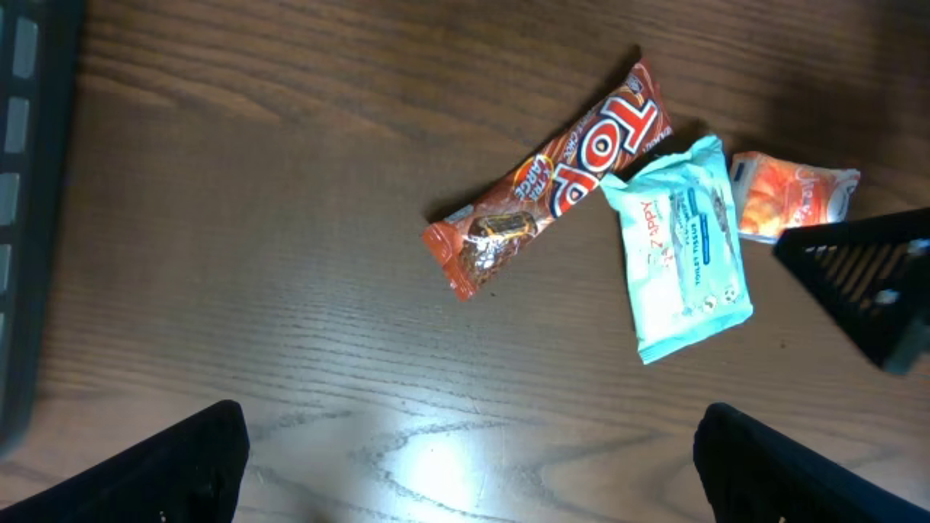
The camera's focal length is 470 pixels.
- fingertips to the teal packet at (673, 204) along approach axis: 20 cm
- the teal packet offset left or right of the gripper: 12 cm right
